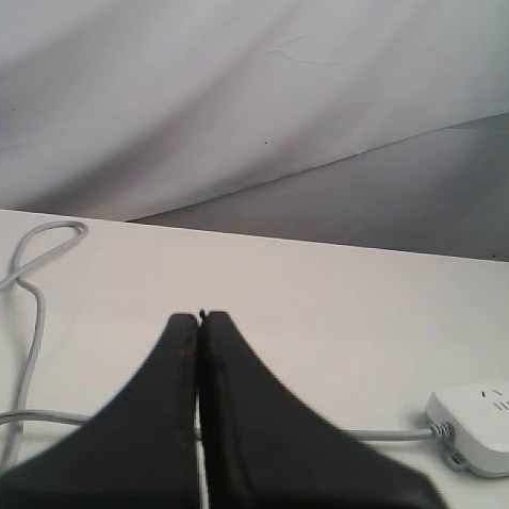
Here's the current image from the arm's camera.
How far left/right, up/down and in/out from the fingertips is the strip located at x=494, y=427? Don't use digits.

Right twenty-two centimetres / down twenty centimetres / forward twenty-one centimetres

